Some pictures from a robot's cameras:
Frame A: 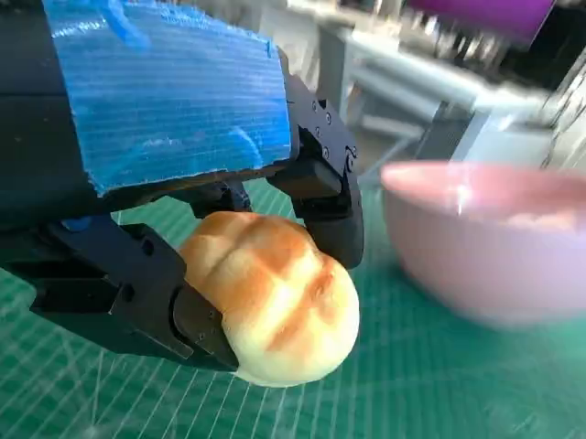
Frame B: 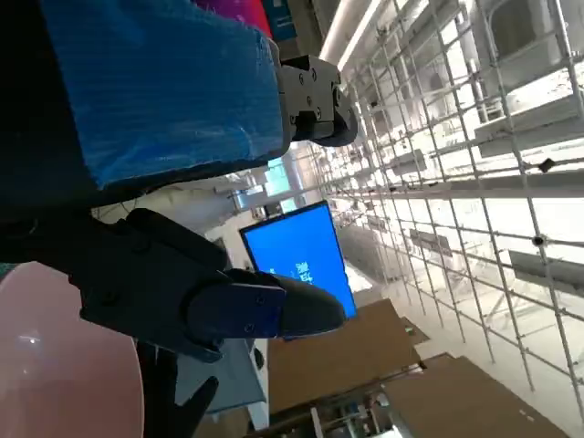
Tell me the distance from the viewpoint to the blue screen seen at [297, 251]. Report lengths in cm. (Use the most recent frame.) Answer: 145.5 cm
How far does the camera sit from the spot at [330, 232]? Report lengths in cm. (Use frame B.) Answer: 146.4 cm
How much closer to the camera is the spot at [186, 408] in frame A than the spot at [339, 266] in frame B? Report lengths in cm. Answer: 134.7 cm
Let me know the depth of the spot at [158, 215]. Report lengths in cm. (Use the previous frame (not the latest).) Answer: 28.8 cm
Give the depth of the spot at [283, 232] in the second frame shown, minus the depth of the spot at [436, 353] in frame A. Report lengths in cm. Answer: 117.3 cm
